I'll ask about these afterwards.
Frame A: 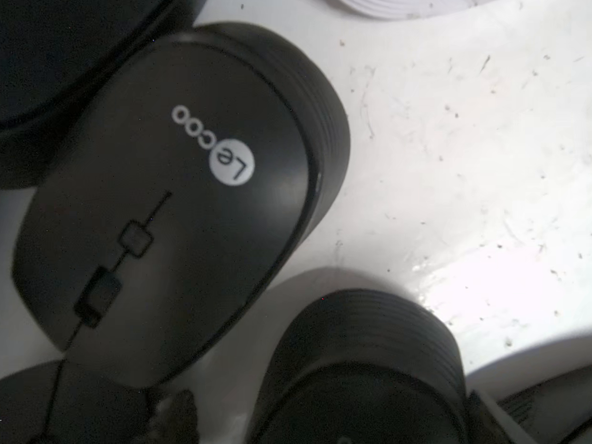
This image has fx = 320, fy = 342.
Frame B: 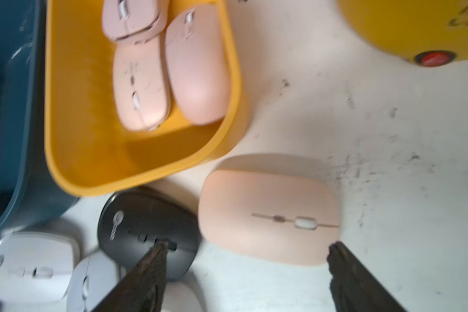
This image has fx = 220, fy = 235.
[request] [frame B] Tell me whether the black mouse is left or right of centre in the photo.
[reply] left
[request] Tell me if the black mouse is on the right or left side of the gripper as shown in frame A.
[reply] left
